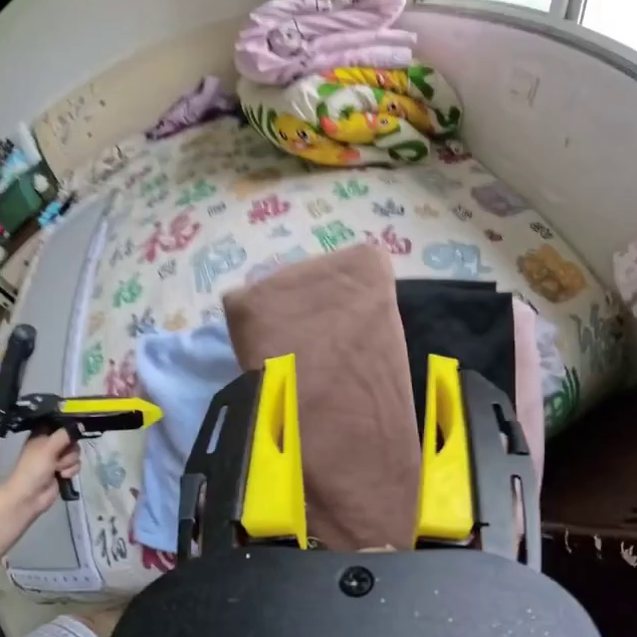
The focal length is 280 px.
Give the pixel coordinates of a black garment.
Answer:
[460, 322]

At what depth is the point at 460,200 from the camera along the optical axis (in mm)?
822

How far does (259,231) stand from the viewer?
0.810 metres

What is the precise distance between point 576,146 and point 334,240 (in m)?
0.814

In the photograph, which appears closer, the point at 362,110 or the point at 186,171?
the point at 362,110

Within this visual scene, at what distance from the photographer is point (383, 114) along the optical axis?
0.822 m

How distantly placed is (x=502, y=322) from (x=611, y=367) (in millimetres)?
583

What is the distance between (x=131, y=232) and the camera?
3.136 ft

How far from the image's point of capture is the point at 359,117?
2.647ft

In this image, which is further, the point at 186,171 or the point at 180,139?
the point at 180,139

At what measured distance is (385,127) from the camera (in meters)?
0.839

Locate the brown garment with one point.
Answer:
(340, 376)

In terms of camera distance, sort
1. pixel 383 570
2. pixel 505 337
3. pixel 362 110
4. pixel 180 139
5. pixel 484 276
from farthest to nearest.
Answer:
pixel 180 139 > pixel 362 110 > pixel 484 276 > pixel 505 337 > pixel 383 570

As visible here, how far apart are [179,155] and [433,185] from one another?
1319 mm

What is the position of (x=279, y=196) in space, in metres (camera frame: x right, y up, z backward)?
(-0.135, 0.406, -0.910)

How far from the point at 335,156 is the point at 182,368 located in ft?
2.790

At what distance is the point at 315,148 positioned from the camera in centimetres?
87.7

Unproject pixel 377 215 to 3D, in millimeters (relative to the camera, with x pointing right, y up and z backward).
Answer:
(165, 307, -802)

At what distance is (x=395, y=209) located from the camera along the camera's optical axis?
0.813 m
